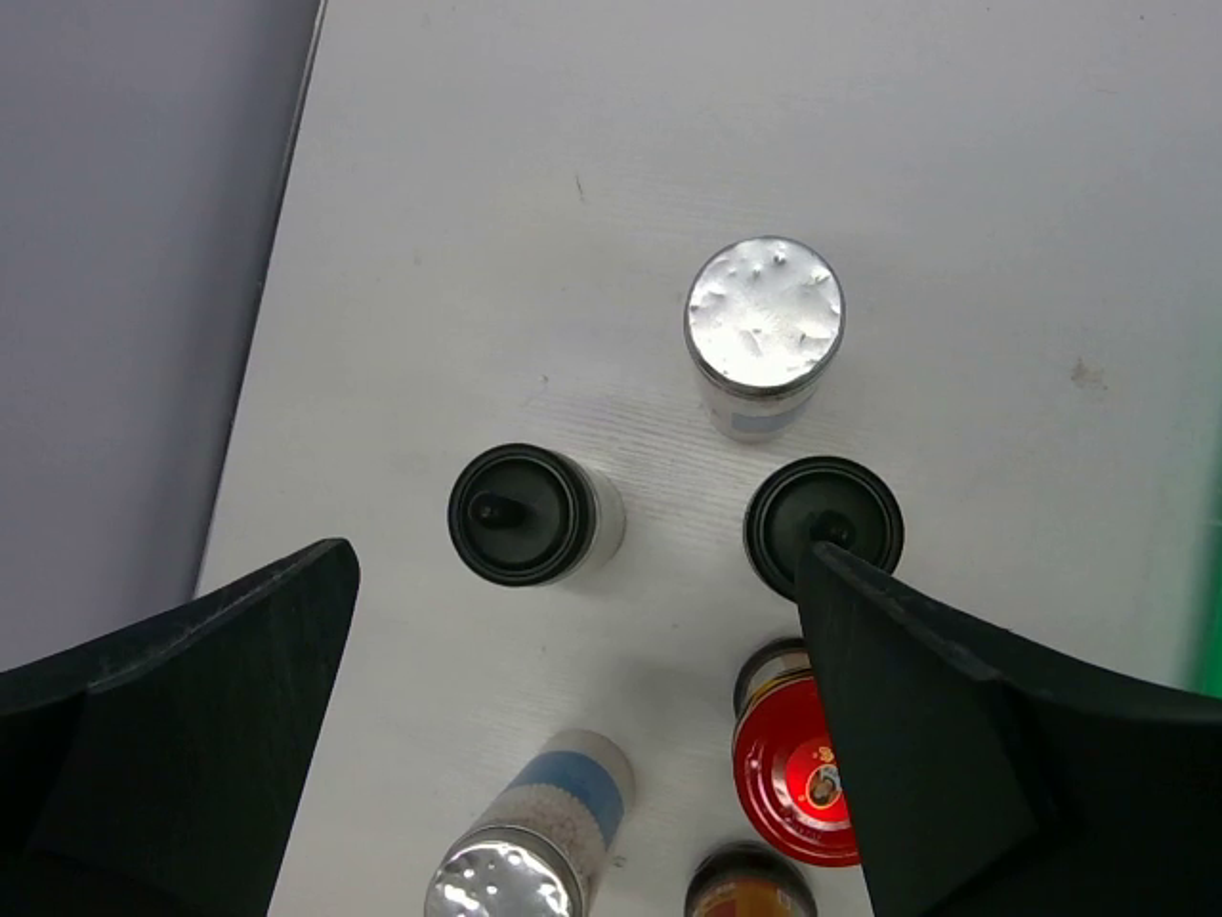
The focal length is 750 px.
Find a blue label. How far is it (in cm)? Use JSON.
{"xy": [579, 774], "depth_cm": 34.4}
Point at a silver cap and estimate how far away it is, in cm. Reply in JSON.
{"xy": [503, 870], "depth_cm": 26.5}
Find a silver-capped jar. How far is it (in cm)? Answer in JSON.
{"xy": [766, 300], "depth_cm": 26.8}
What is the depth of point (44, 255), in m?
0.364
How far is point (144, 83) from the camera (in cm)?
40.0
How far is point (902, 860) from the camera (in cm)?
9.8
